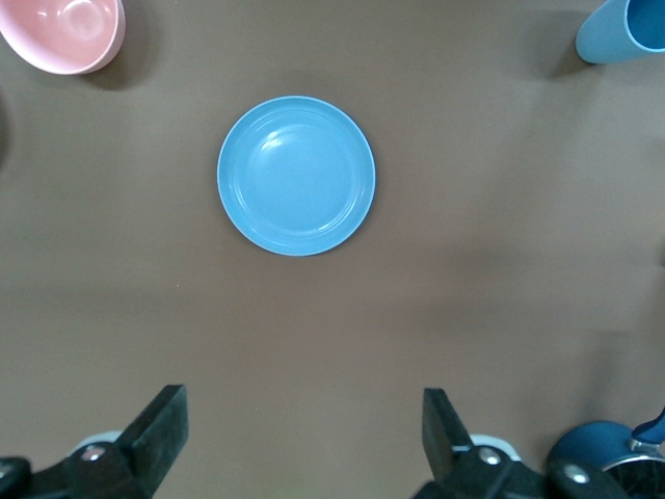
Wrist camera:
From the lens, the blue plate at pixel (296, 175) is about 20.7 inches away.
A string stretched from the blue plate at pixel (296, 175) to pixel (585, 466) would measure 18.4 inches.
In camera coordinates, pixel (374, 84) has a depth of 19.8 inches.
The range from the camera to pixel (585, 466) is 3.8 inches.
